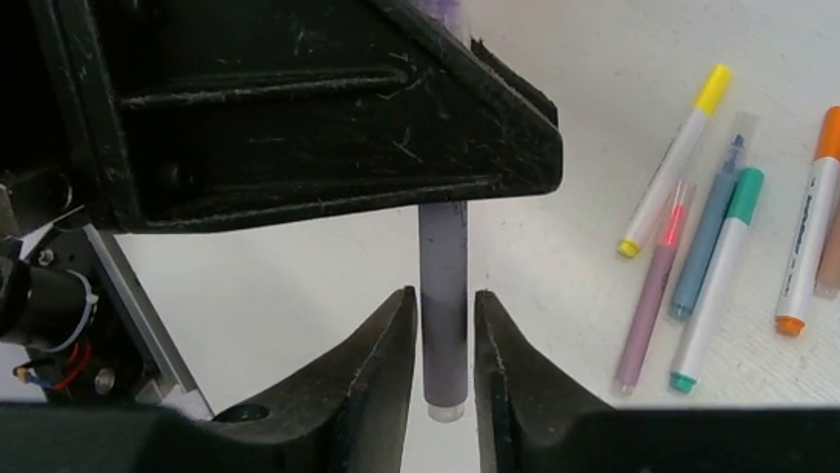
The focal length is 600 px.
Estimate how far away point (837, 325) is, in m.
0.289
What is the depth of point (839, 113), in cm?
31.0
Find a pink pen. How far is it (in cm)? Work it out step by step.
Location: (673, 221)
Endpoints: (622, 394), (684, 184)
Size in pixels = sqrt((684 - 622)^2 + (394 - 184)^2) = 219 px
Actual size ≈ 11.9 cm
Distance from the camera = focal length * actual size / size in pixels = 600 * 11.9 / 219 = 32.6 cm
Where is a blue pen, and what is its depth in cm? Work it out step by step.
Location: (743, 125)
Endpoints: (677, 319), (749, 113)
Size in pixels = sqrt((749 - 677)^2 + (319 - 113)^2) = 218 px
Actual size ≈ 12.2 cm
Distance from the camera = focal length * actual size / size in pixels = 600 * 12.2 / 218 = 33.6 cm
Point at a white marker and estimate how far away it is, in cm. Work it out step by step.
Location: (679, 153)
Endpoints: (625, 256), (726, 66)
Size in pixels = sqrt((726 - 625)^2 + (256 - 66)^2) = 215 px
Actual size ≈ 12.5 cm
Distance from the camera = focal length * actual size / size in pixels = 600 * 12.5 / 215 = 34.9 cm
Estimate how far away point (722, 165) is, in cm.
33.4
